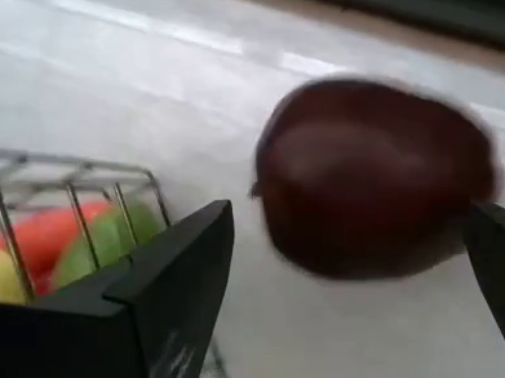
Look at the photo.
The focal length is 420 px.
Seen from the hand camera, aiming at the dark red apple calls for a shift up.
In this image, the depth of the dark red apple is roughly 11 centimeters.
